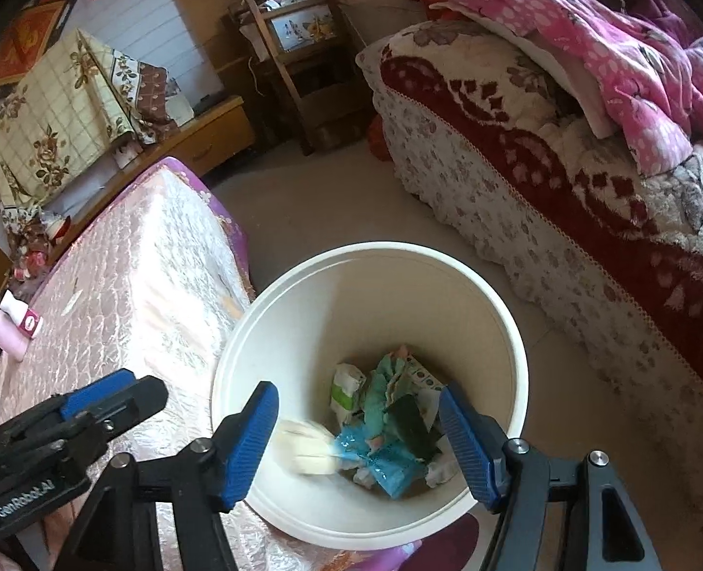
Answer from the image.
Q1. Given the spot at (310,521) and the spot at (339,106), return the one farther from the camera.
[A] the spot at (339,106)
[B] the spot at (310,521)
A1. [A]

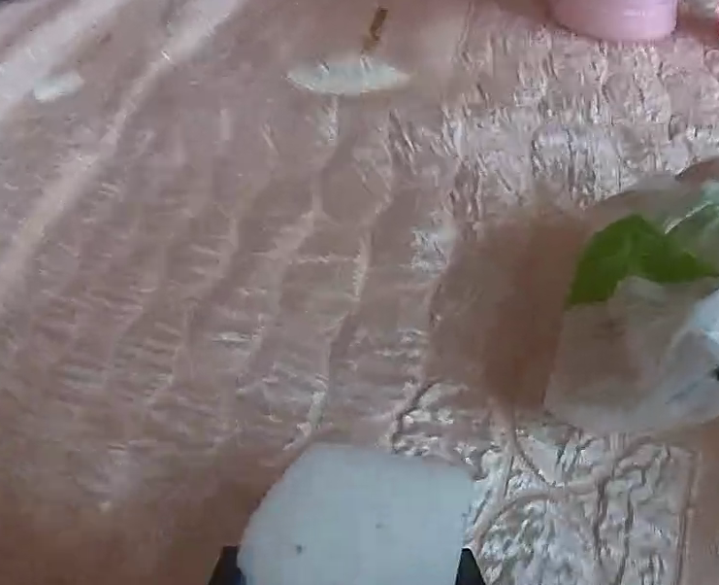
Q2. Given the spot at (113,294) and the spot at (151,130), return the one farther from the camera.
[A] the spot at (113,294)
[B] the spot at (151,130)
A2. [B]

